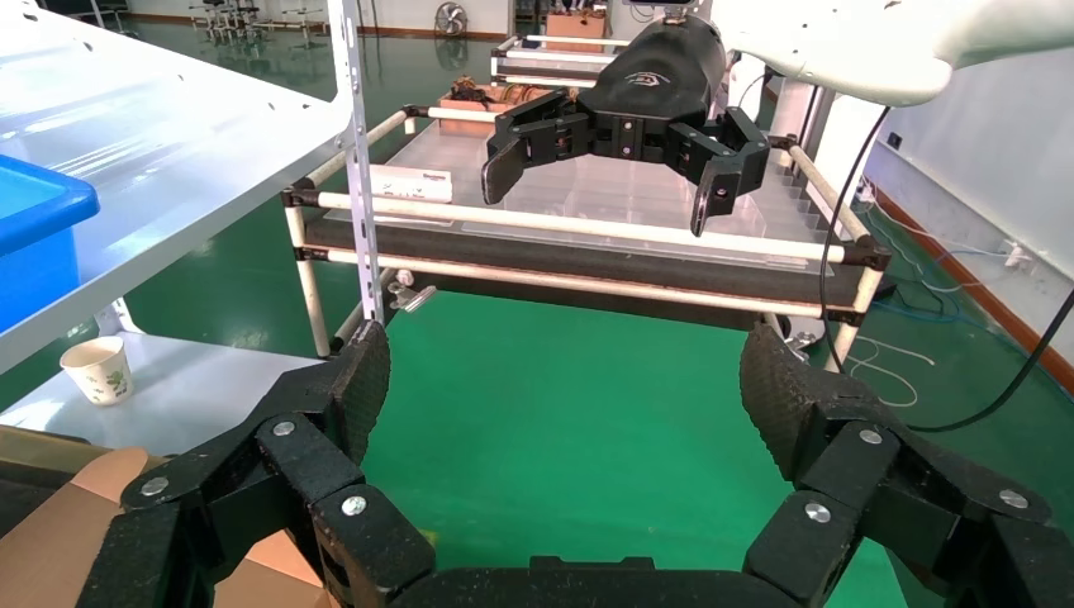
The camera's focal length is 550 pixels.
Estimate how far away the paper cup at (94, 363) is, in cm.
79.6
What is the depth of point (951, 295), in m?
2.350
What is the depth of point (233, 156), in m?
0.512
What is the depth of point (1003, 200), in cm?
219.2
